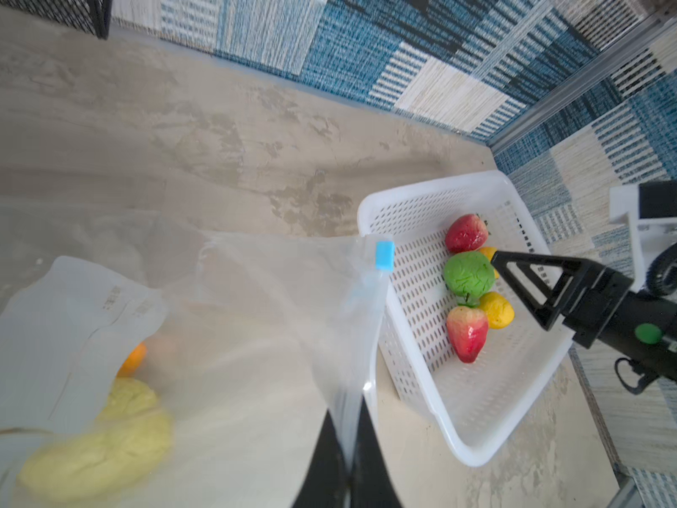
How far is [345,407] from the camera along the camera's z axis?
82 mm

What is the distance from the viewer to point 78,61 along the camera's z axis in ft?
1.024

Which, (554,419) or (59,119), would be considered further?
(554,419)

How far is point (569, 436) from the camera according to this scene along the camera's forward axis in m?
0.493

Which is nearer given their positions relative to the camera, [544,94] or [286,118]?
[286,118]

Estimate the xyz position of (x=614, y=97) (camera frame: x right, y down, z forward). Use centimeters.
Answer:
(55.7, -29.4, 54.2)

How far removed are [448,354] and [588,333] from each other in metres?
0.203

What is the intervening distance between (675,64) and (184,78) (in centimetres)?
80.6

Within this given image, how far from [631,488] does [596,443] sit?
11.3 centimetres

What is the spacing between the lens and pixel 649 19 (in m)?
0.481

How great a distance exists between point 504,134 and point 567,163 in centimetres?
16.2

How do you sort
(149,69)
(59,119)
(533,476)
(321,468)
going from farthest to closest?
(533,476) → (149,69) → (59,119) → (321,468)

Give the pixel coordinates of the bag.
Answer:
(243, 308)

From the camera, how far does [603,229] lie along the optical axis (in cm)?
56.5

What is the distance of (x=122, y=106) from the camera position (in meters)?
0.318

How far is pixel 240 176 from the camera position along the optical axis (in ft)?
1.172

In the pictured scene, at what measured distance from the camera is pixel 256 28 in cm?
40.2

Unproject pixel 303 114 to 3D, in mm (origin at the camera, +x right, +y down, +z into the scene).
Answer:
(-54, -205, 442)
